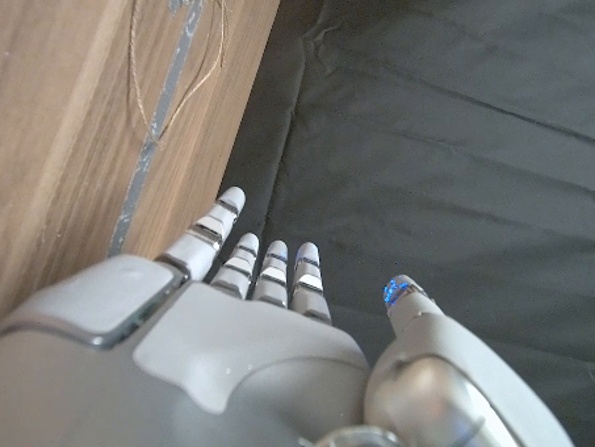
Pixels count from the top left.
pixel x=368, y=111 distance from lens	51 cm.
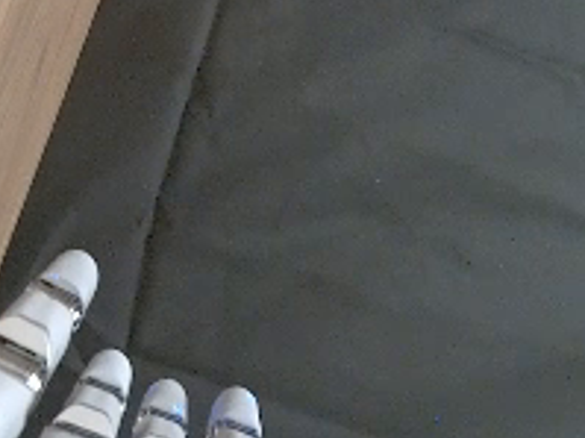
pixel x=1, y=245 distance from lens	43 cm.
